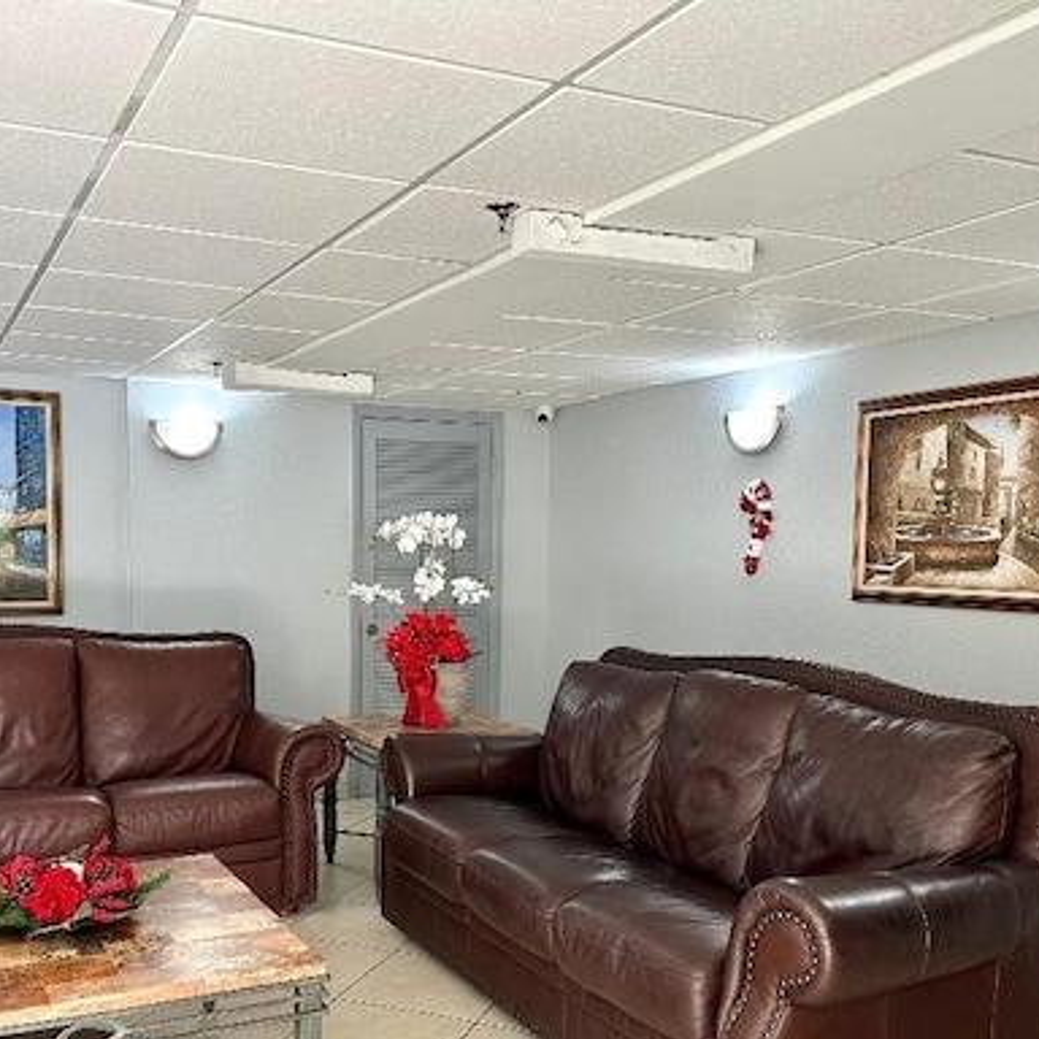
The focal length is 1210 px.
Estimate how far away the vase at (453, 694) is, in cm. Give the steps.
Opposite edges: (449, 663), (450, 725)
Real size ≈ 24.8 cm
Size in pixels = √((450 − 449)² + (725 − 663)²) = 62 px
Distance from the camera = focal length × real size / size in pixels = 1210 × 24.8 / 62 = 484.0 cm
